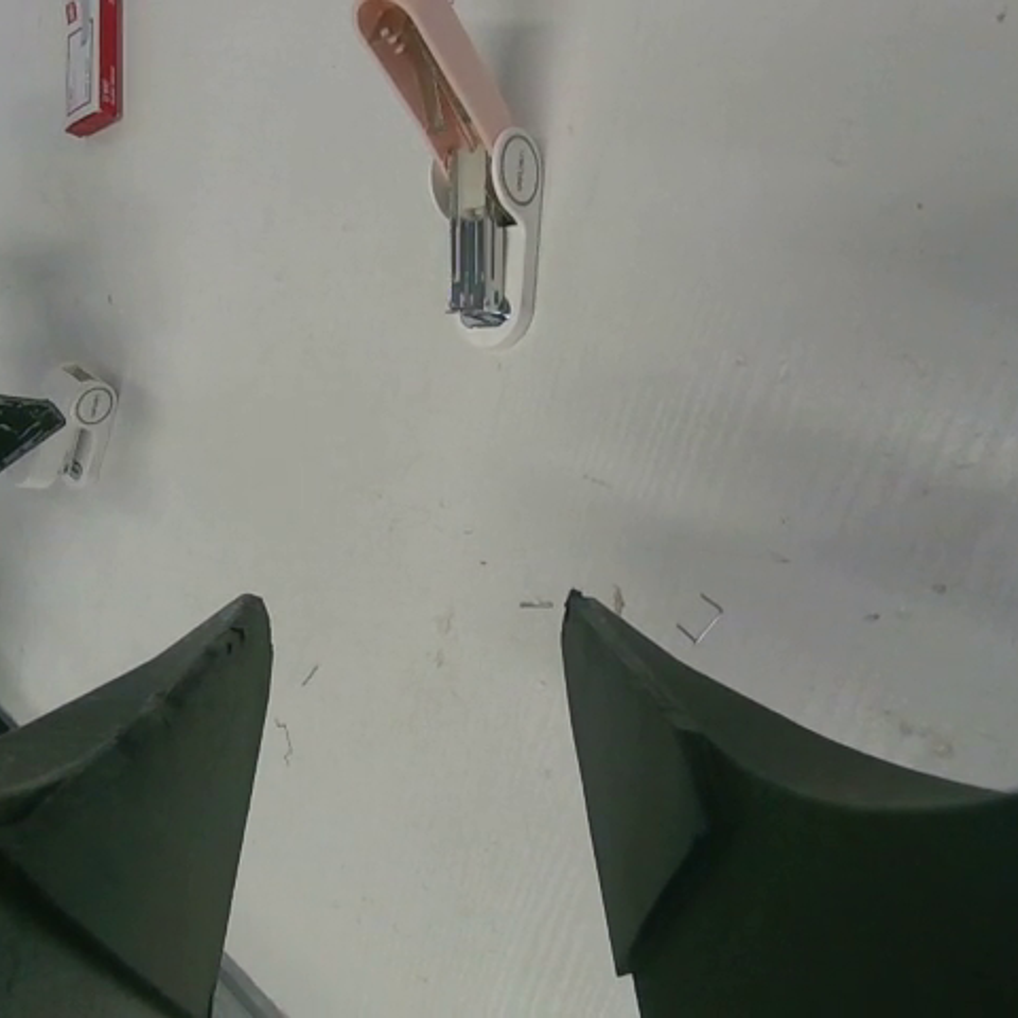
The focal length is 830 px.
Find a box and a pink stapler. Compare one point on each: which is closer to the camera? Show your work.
Box: at (94, 85), depth ≈ 41.0 cm
Pink stapler: at (486, 170), depth ≈ 25.1 cm
Comparison: 25.1 < 41.0
Closer: pink stapler
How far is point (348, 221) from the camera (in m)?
0.319
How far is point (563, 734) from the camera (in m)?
0.265
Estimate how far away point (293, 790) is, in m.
0.350
